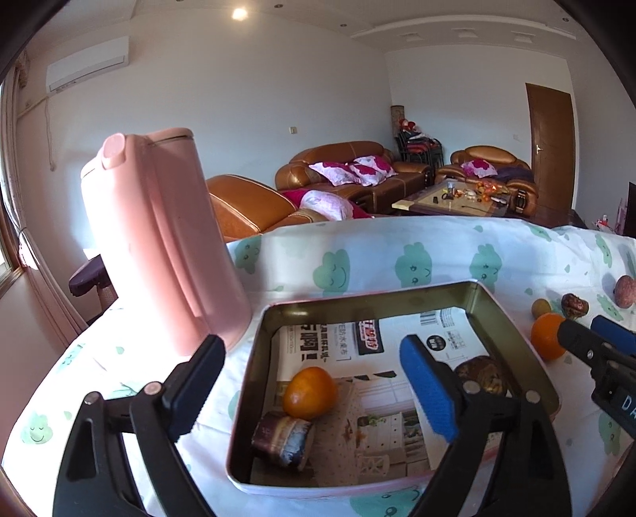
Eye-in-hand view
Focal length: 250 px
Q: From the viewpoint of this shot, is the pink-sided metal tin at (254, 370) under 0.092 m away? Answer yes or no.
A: no
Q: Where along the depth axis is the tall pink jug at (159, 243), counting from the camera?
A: Maybe 0.117 m.
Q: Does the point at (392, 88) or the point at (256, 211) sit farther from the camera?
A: The more distant is the point at (392, 88).
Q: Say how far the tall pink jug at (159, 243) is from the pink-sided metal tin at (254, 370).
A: Best guess: 0.106 m.
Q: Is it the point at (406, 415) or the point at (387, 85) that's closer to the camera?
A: Going with the point at (406, 415).
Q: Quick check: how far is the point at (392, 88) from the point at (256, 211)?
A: Looks like 4.357 m.
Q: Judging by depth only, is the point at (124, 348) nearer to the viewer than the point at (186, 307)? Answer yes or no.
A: no
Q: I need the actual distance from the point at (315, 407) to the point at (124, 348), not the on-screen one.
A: I get 0.249 m.
